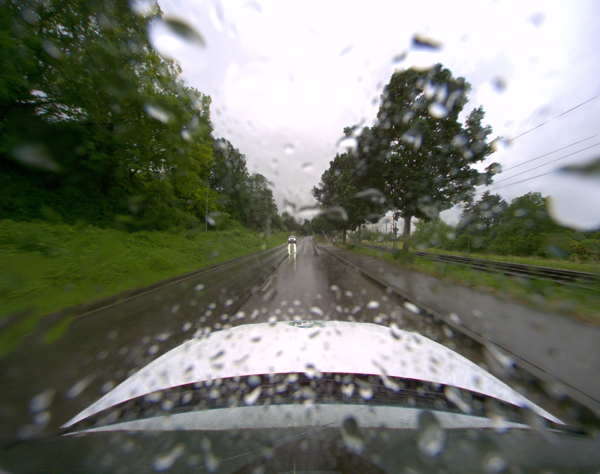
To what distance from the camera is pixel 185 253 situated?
12329 mm

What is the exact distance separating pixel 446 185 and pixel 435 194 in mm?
593

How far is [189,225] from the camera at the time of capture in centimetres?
2408

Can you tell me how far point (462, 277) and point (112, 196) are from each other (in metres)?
19.5

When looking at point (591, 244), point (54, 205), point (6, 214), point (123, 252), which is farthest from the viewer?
point (591, 244)

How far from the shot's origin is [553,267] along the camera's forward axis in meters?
14.5

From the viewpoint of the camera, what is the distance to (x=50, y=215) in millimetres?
11136

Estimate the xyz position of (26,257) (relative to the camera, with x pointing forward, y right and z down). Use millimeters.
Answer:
(5803, -7176, 563)

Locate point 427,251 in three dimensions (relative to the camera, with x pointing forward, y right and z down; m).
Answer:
(31.98, 17.61, 2.29)

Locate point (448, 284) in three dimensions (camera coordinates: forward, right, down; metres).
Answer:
(6.28, 4.05, 1.35)

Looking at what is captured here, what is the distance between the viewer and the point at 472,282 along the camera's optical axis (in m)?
5.95

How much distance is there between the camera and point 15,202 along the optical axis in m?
9.67

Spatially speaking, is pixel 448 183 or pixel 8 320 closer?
pixel 8 320

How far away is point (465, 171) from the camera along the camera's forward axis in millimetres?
9924

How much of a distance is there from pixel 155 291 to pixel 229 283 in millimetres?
2143

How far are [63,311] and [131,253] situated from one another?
518 cm

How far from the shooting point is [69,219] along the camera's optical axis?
1205cm

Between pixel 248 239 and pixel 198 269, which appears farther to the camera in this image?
pixel 248 239

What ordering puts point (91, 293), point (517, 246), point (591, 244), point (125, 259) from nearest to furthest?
point (91, 293) → point (125, 259) → point (591, 244) → point (517, 246)

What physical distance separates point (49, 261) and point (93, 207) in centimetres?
909

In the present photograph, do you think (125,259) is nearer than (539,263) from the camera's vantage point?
Yes

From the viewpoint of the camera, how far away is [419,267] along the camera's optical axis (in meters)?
8.95

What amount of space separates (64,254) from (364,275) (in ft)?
31.4
